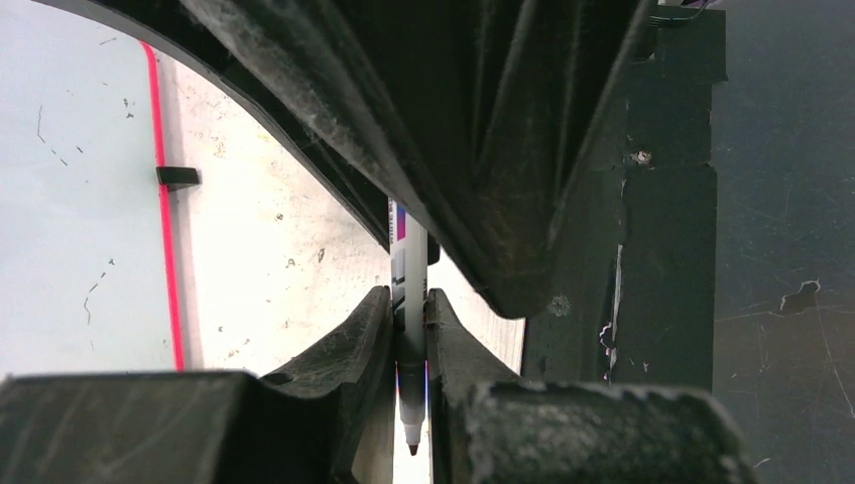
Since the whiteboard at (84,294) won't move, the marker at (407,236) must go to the left in the image to meet it.
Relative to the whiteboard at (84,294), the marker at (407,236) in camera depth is closer.
